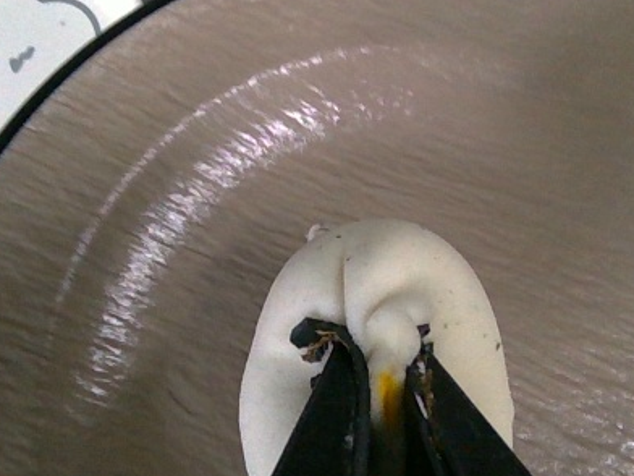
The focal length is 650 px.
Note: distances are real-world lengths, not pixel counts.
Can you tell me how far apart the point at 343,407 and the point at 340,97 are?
102mm

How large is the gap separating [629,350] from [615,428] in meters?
0.02

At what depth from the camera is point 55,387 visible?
144 millimetres

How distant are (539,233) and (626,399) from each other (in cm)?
4.1

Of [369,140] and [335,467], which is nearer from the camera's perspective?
[335,467]

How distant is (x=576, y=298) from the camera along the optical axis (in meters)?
0.15

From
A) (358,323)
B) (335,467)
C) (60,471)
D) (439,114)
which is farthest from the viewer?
(439,114)

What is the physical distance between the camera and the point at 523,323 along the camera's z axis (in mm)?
149

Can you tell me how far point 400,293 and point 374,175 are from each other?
0.232 feet

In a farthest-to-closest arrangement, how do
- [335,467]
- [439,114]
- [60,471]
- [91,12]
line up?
[91,12], [439,114], [60,471], [335,467]

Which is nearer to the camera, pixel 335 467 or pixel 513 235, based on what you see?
pixel 335 467

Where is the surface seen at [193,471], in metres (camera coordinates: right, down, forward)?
(-0.028, 0.052, 0.145)

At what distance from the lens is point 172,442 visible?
0.15 m

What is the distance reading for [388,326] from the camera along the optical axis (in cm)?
9.1

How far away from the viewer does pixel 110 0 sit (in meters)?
0.21

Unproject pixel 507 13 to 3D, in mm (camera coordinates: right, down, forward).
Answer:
(46, -54, 154)

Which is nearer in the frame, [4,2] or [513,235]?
[513,235]

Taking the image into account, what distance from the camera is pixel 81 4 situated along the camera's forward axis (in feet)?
0.72

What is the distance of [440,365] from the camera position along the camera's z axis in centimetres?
8.8

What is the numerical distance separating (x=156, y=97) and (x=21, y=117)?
0.03 metres

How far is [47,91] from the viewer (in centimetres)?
15.3

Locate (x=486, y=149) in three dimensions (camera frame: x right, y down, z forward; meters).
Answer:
(0.042, -0.022, 0.161)

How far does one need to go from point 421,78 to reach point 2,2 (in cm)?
15.8
